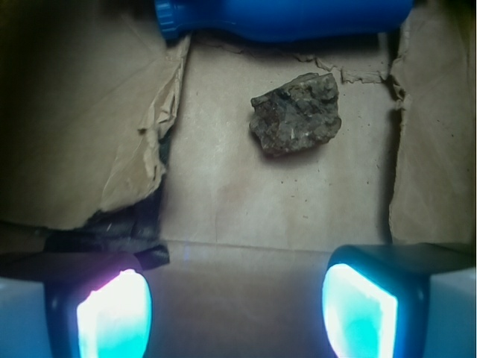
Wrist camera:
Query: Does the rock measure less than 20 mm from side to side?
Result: No.
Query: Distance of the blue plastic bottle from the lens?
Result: Around 97 mm.
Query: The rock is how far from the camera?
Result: Around 94 mm.
